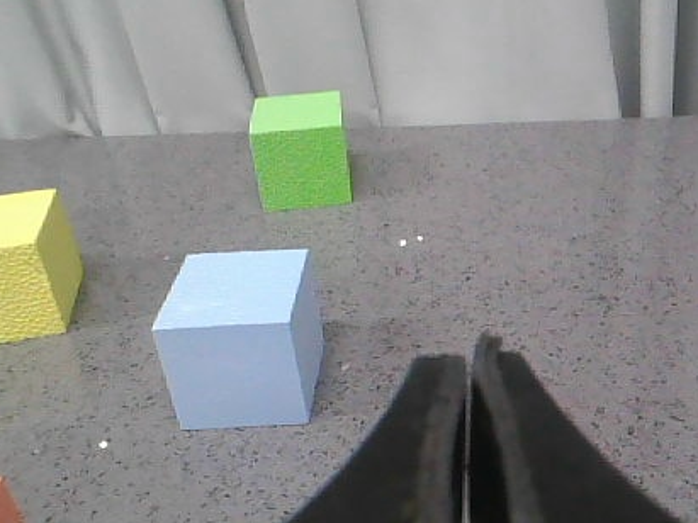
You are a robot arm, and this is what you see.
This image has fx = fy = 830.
Operator: Give your best guess for how wide the green textured cube is. (in metres) Just the number.
Robot: 0.061
Operator: Depth to the green textured cube, please. (in metres) Just the number.
Robot: 0.547
Operator: Give me the range from the camera to the blue block near x=236, y=330. (in metres) Just the number.
Robot: 0.367
